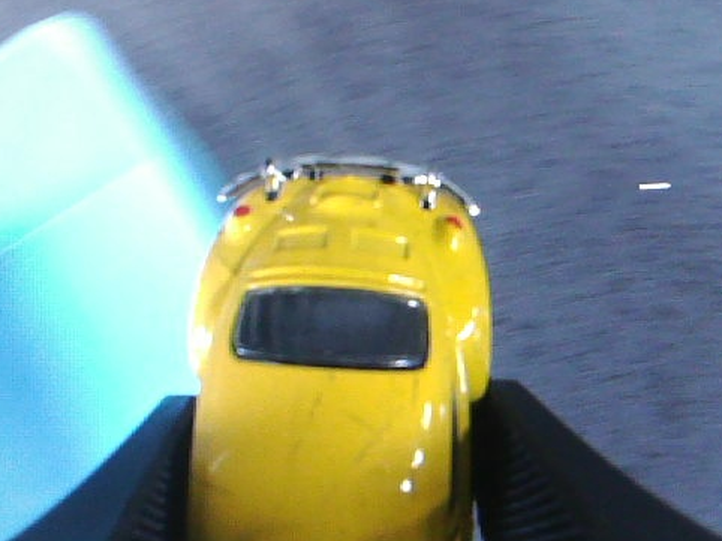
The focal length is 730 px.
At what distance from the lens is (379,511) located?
93 mm

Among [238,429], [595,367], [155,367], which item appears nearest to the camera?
[238,429]

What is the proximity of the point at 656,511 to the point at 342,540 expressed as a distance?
0.121ft

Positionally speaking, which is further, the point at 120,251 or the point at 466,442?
the point at 120,251

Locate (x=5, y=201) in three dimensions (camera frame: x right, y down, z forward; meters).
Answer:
(-0.157, -0.031, 0.326)

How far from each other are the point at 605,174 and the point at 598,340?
0.07m

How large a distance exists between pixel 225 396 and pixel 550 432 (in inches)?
1.74

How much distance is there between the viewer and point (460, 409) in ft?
0.35

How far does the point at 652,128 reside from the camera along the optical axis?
31.1 centimetres

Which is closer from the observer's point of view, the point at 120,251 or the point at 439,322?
the point at 439,322

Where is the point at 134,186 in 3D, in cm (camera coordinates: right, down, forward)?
(-10.7, -4.0, 34.6)

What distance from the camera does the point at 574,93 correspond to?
319 millimetres

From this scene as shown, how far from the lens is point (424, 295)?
104 mm

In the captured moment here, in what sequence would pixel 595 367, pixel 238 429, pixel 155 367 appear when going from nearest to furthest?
pixel 238 429 → pixel 595 367 → pixel 155 367

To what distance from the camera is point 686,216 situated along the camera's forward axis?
30.4 centimetres

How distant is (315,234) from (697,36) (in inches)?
10.69

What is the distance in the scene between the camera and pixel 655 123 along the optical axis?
1.021ft

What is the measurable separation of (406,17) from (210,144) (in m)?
0.11

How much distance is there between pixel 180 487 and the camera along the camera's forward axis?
102 mm

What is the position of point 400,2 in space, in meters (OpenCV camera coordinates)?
(0.019, -0.125, 0.340)

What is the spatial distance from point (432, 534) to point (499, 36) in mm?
277

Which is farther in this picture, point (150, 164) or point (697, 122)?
point (150, 164)

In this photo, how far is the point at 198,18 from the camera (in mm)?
358
